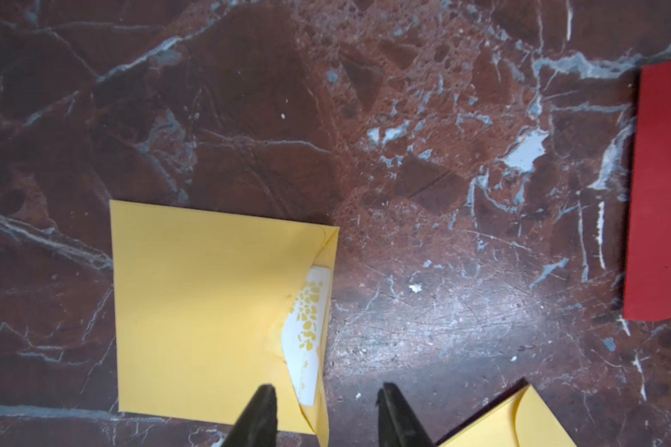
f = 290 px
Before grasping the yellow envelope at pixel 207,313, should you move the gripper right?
No
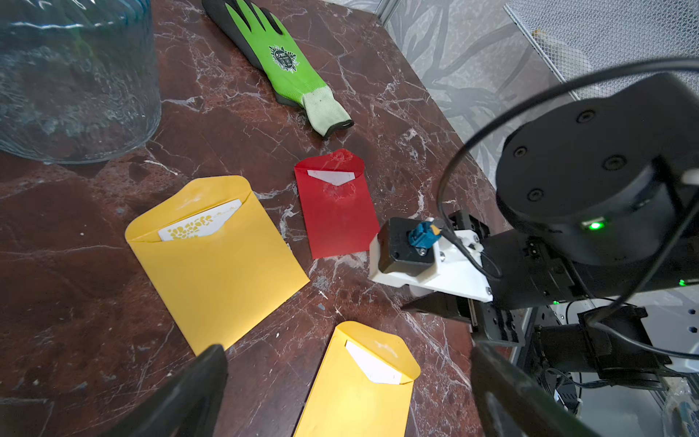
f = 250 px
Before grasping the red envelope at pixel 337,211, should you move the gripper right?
No
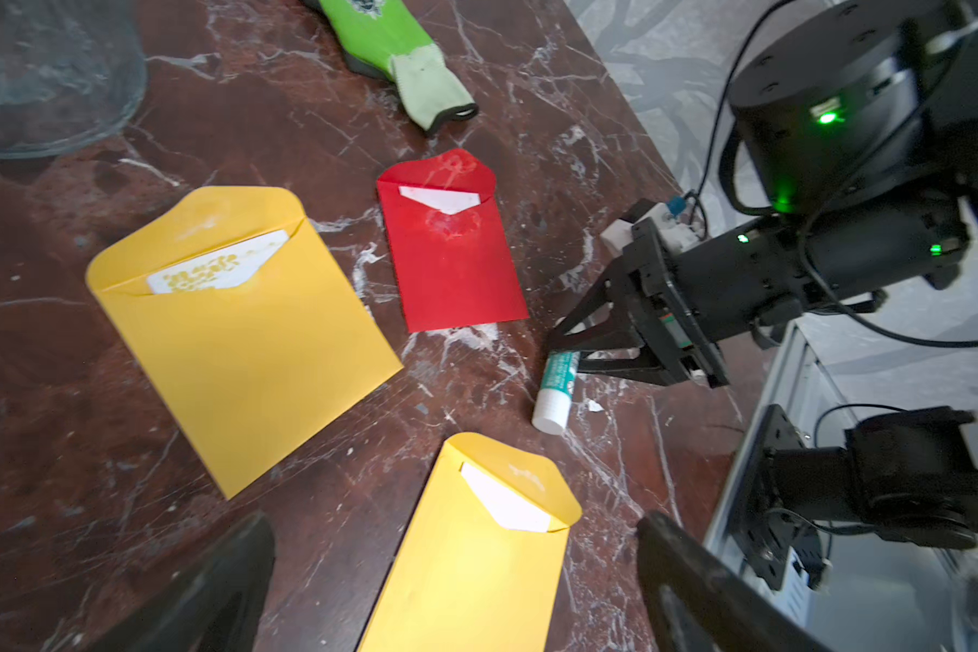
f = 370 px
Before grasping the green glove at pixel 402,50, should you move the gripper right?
No
